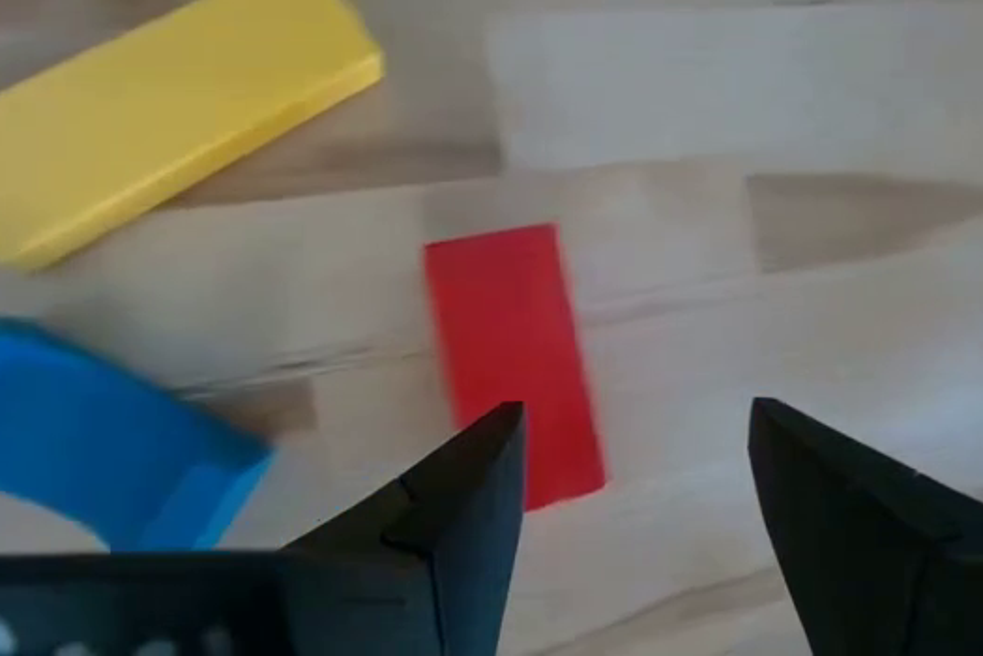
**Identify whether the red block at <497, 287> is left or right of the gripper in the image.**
Left.

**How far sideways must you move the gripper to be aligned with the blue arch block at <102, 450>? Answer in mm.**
109 mm to the left.

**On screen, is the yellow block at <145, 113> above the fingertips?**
Yes.

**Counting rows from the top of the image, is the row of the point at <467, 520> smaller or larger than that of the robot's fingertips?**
Larger.

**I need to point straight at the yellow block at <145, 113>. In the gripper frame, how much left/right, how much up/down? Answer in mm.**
104 mm to the left and 52 mm up.

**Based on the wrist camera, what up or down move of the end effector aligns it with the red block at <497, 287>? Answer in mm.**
16 mm up.

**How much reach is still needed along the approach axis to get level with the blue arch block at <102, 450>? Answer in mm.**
9 mm.

